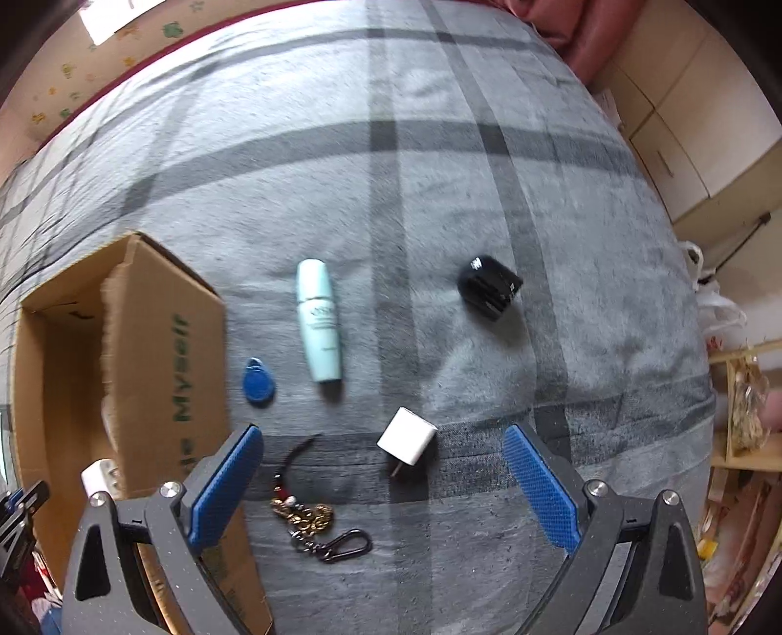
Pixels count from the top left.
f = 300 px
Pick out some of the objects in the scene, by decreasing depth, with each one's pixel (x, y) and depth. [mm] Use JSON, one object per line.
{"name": "blue key fob", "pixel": [258, 384], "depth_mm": 204}
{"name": "light blue bottle", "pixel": [317, 316], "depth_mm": 198}
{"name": "black plastic object", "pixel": [484, 283], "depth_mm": 193}
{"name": "metal keychain", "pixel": [306, 522], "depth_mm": 186}
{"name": "white plastic object", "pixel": [407, 434], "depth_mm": 181}

